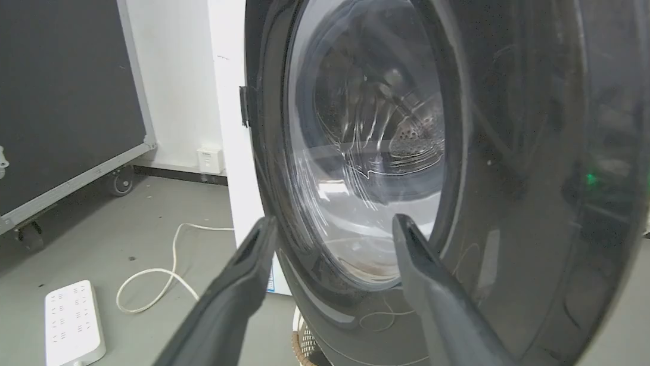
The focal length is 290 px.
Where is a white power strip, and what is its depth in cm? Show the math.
Pixel: (75, 346)
Endpoints: (45, 335), (99, 325)
Size in the image = √((99 − 45)² + (335 − 325)²) = 55 px
Actual size ≈ 10.8 cm
Distance from the camera = focal length × actual size ÷ size in the image = 290 × 10.8 ÷ 55 = 56.9 cm
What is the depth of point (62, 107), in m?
0.80
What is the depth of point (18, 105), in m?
0.69
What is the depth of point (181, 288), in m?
0.74
